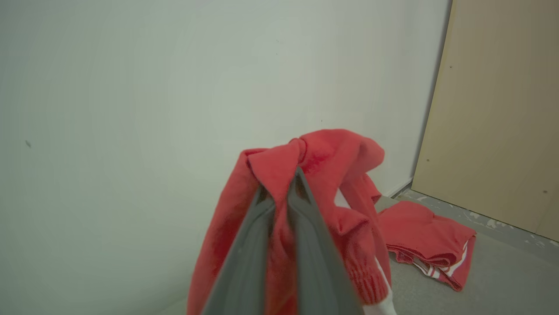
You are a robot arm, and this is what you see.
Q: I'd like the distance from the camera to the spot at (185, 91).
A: Somewhere near 14.3 in.
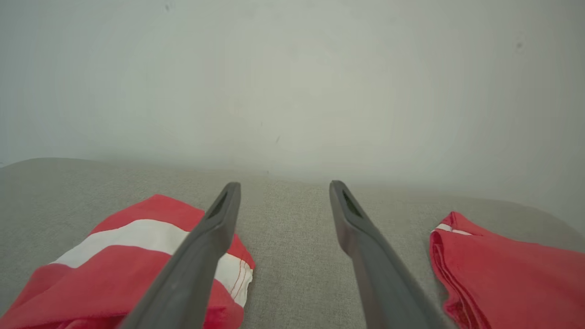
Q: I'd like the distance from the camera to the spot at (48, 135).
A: Somewhere near 23.3 in.
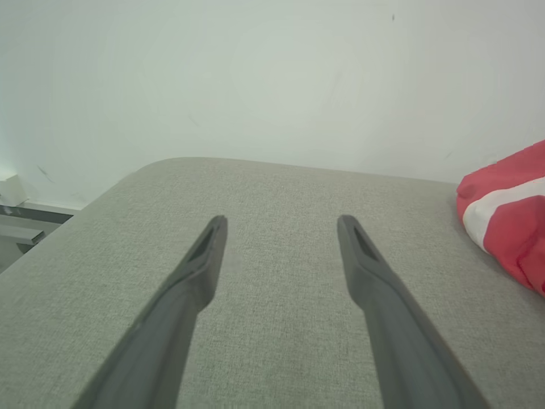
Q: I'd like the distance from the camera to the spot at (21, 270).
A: Somewhere near 10.3 in.
